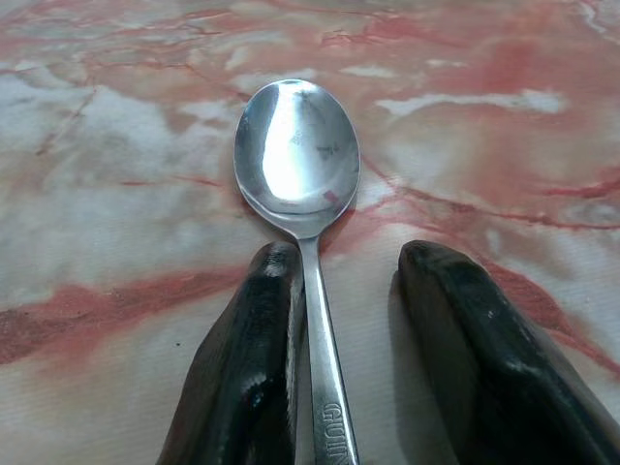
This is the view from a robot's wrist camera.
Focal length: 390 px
- Is the steel spoon @ (299, 174) set back farther from the camera than point (87, 391)? Reply YES or NO.
- YES
- Is point (589, 46) set back farther from the camera than point (468, 335)? Reply YES or NO.
- YES
- Is point (215, 41) set back farther from the camera than point (407, 225)? Reply YES or NO.
- YES
- distance camera point (541, 255)
Use mm.
- 113 mm
- Say the depth of point (438, 223). Use mm.
- 122 mm
- Not the pixel distance, the real one: how far is point (407, 225) from the steel spoon @ (299, 174) in mm?
- 37 mm
